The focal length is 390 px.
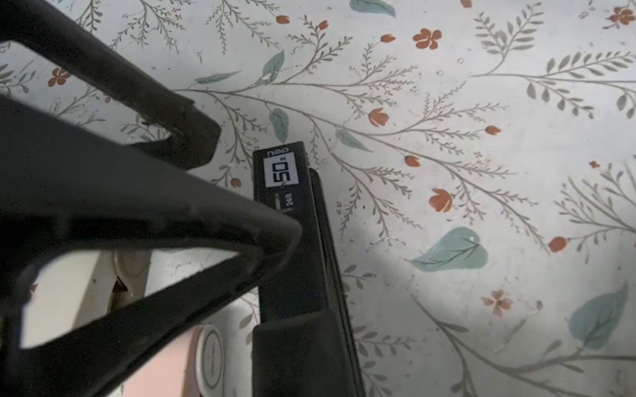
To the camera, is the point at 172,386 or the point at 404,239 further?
the point at 404,239

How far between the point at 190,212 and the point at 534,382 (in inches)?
5.87

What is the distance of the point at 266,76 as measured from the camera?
0.238 metres

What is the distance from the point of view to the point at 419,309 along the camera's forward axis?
6.55 inches

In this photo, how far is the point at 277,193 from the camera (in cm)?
15.5

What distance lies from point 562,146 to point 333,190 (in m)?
0.115

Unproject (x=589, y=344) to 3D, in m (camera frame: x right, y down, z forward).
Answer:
(0.107, 0.054, 0.153)

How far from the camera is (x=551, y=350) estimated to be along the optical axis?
0.154m

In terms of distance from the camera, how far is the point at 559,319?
158 mm

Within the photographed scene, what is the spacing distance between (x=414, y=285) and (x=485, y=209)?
0.049 meters

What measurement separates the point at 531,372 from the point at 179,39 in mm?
263

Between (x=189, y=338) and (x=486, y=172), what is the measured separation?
15.2cm

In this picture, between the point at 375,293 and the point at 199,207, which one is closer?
the point at 199,207

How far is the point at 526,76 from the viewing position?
0.701ft

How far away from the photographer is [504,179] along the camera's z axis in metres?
0.189

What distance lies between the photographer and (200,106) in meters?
0.233

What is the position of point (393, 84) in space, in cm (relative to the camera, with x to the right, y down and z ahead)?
(4.2, -6.0, 22.3)

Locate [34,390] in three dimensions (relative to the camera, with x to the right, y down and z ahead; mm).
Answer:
(-50, 32, 68)

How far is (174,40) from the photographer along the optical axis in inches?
10.30

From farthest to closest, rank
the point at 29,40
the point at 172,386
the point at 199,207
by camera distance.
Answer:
the point at 172,386
the point at 29,40
the point at 199,207

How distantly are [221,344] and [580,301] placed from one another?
151 mm

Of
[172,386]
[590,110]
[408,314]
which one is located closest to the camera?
[172,386]
